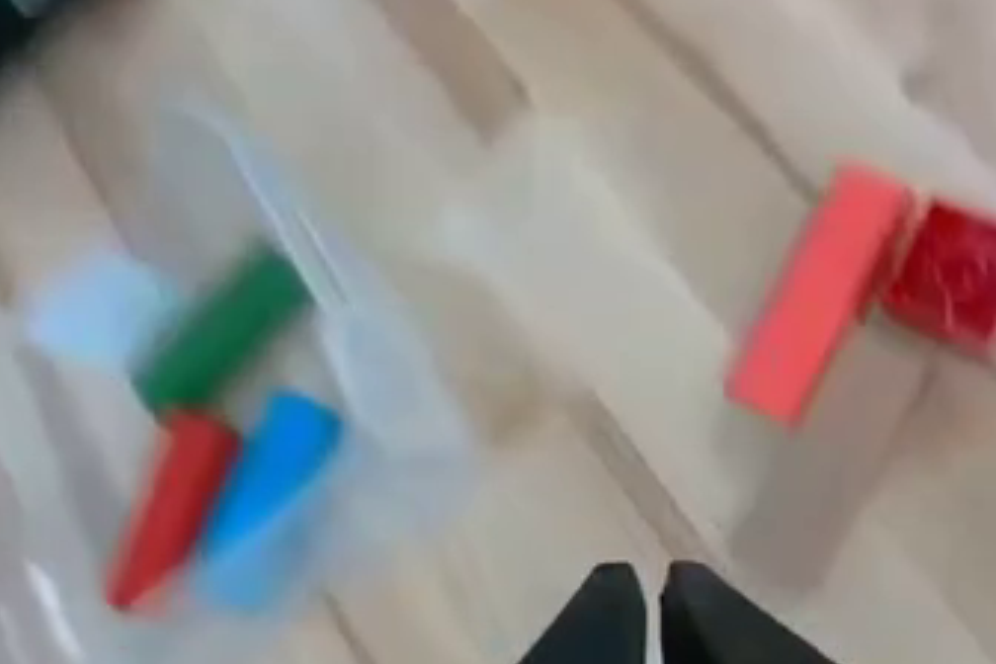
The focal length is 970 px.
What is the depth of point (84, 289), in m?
0.341
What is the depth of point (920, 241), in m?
0.263
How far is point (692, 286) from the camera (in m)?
0.308
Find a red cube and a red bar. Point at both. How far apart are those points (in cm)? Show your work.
Red cube: at (955, 268), depth ≈ 25.9 cm
Red bar: at (819, 291), depth ≈ 27.8 cm
Offset in the image plane ≈ 3.2 cm
Depth offset = 27.8 - 25.9 = 1.9 cm
Straight-line distance = √(offset in the image plane² + depth offset²) = √(3.2² + 1.9²) = 3.7 cm
